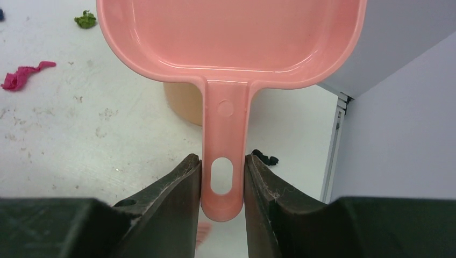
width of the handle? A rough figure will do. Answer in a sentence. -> It measures about 23mm.
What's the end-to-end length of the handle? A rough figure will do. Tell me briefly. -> Best guess, 78mm.
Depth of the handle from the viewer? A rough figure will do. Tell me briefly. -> 126mm or so.
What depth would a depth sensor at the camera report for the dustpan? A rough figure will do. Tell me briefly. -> About 148mm from the camera.
